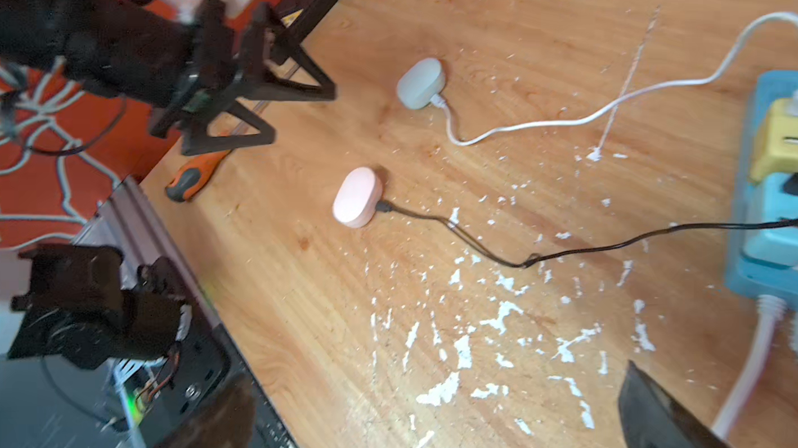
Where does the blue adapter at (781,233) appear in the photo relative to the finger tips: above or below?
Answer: Above
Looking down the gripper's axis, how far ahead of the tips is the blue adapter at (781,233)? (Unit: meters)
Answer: 0.119
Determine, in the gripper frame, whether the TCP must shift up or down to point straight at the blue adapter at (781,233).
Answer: down
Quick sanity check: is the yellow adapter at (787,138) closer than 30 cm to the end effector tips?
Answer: Yes
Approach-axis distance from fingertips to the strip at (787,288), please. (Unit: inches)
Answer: 4.7
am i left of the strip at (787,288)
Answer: Yes
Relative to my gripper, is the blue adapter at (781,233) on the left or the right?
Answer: right
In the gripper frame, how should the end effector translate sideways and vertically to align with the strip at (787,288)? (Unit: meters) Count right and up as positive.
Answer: 0.213, -0.073
